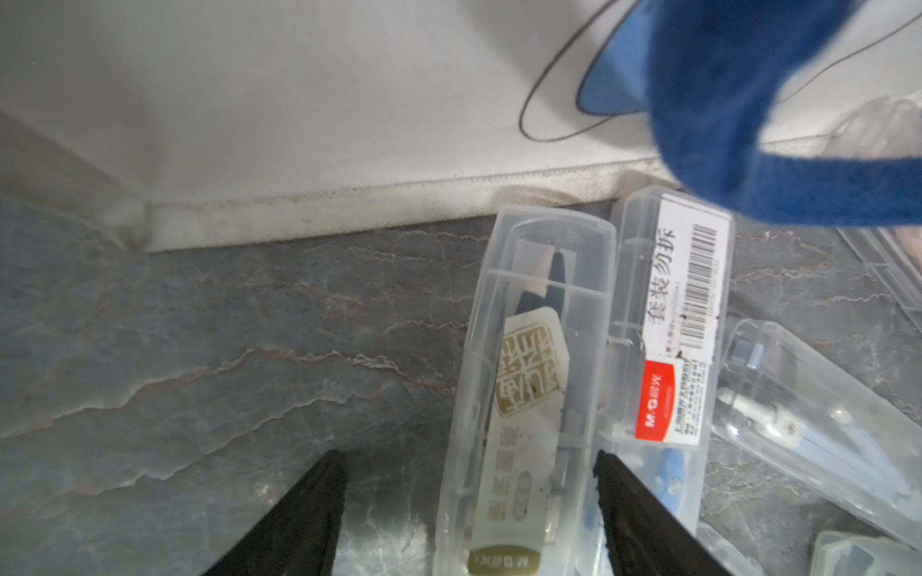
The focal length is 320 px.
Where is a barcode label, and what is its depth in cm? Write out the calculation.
Position in the image: (689, 269)
Opposite edges: (666, 441), (698, 202)
Size in pixels = √((698 − 666)² + (441 − 202)²) = 241 px
Real size ≈ 7.5 cm
Depth = focal length × real size ÷ size in pixels = 320 × 7.5 ÷ 241 = 10.0 cm
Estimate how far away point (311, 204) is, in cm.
9.0
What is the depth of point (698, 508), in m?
0.11
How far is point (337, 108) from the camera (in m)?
0.07
